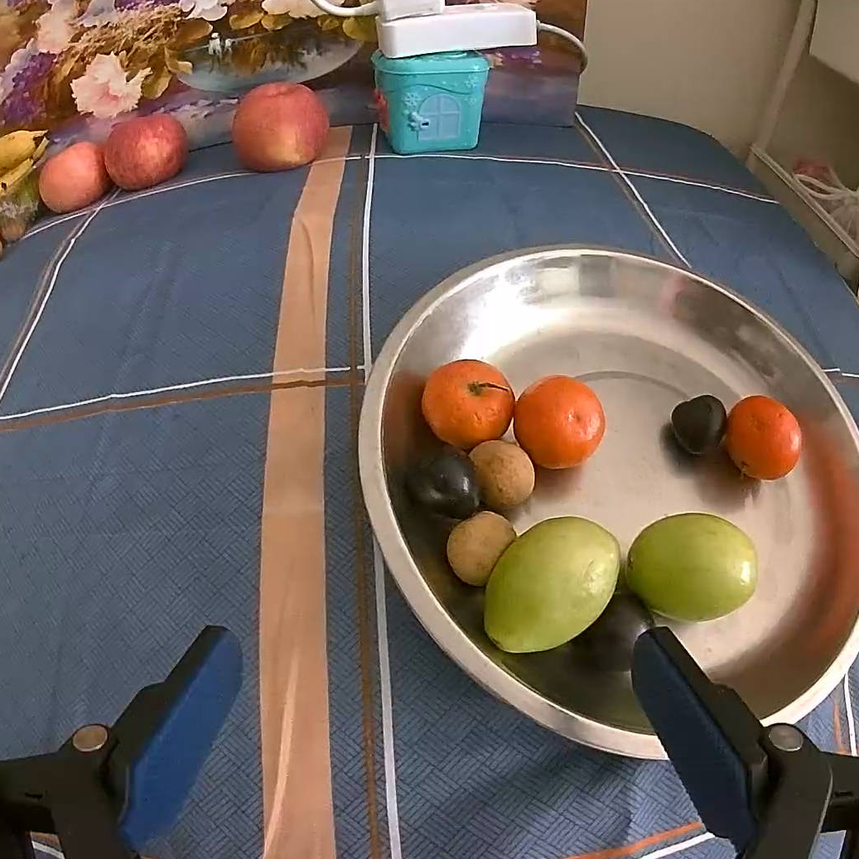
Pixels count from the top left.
1. To drag the shiny round metal bowl at x=644, y=331 toward the centre of the photo, which way should it be pulled, right or left?
left
2. If this photo were rotated 180 degrees, would the shiny round metal bowl at x=644, y=331 end up right of centre?
no
